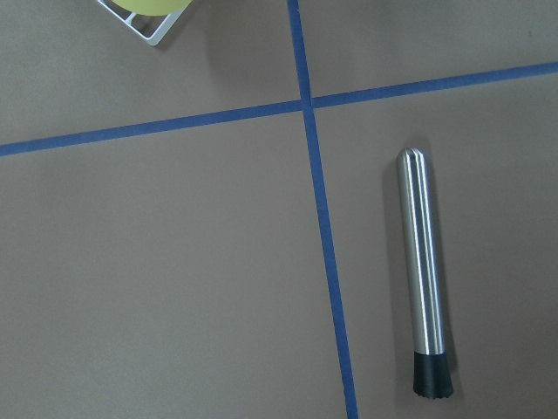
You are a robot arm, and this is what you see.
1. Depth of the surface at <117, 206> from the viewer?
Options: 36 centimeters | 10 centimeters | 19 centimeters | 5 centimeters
36 centimeters
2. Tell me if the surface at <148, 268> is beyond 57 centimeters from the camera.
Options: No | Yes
No
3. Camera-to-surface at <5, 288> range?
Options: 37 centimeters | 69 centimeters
37 centimeters
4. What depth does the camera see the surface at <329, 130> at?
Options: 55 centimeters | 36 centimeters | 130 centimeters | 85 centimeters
36 centimeters
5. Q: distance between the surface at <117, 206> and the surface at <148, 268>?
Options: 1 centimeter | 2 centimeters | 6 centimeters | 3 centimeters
6 centimeters
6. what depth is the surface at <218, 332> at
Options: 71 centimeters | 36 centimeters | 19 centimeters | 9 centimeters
36 centimeters
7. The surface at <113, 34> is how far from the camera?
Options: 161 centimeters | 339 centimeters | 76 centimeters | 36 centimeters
36 centimeters
